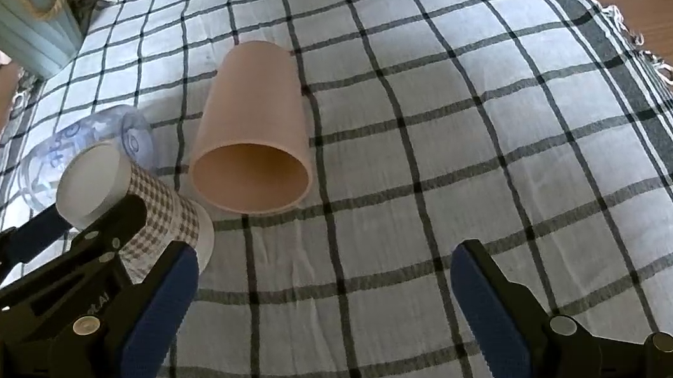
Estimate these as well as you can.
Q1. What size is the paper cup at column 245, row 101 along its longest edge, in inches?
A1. 4.7 inches

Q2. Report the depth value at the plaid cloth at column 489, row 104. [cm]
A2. 26.6 centimetres

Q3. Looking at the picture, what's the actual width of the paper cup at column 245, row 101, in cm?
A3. 6.5 centimetres

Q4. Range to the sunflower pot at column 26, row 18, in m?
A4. 0.367 metres

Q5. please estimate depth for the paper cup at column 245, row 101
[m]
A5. 0.226 metres

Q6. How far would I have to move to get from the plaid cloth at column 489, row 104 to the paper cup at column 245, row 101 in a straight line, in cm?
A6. 17.1 centimetres

